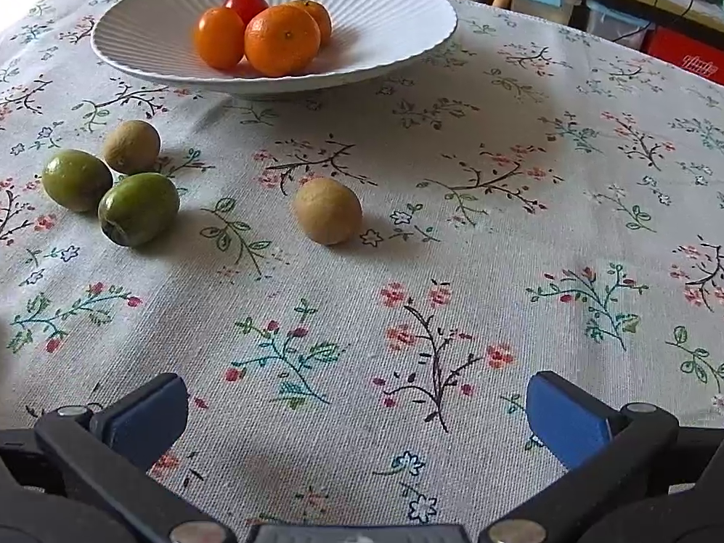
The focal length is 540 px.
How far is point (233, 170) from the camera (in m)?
0.236
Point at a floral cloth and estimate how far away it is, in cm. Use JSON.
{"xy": [597, 215], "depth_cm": 24.0}
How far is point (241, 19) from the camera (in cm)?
27.8
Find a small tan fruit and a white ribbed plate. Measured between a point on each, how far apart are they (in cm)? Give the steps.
Small tan fruit: at (326, 208), depth ≈ 20.1 cm
White ribbed plate: at (387, 18), depth ≈ 31.4 cm
Offset in the image plane ≈ 13.2 cm
Depth offset = 31.4 - 20.1 = 11.3 cm
Straight-line distance = √(offset in the image plane² + depth offset²) = √(13.2² + 11.3²) = 17.4 cm
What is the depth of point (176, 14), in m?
0.314
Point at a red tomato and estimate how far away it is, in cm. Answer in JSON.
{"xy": [245, 2], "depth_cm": 29.3}
